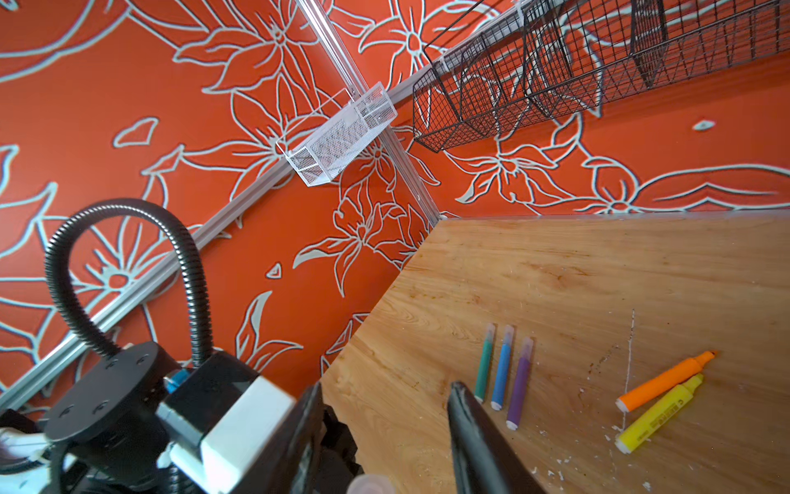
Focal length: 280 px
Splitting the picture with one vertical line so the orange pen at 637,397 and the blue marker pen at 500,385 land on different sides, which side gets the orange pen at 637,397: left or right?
Right
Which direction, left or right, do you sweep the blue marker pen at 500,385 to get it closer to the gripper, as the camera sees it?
Left
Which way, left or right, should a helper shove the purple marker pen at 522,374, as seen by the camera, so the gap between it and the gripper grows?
Right
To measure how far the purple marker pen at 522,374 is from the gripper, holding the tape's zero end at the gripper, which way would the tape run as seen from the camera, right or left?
Right
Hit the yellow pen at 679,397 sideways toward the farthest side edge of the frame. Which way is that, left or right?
Left
